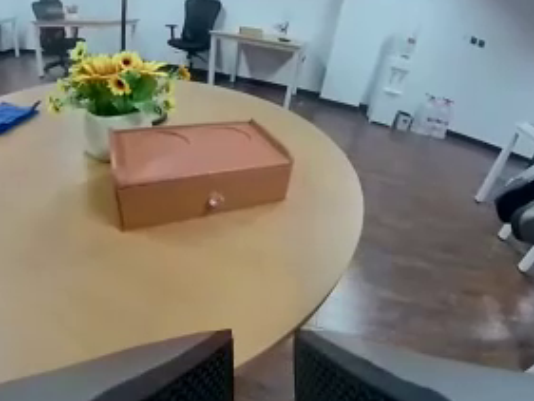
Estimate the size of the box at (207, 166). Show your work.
True span ≈ 23.6 cm
Edges: (115, 181), (290, 154)
Span in the image = √((290 − 115)² + (181 − 154)²) = 177 px
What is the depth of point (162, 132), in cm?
40.4
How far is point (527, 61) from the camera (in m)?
2.928
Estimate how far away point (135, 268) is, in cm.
29.6
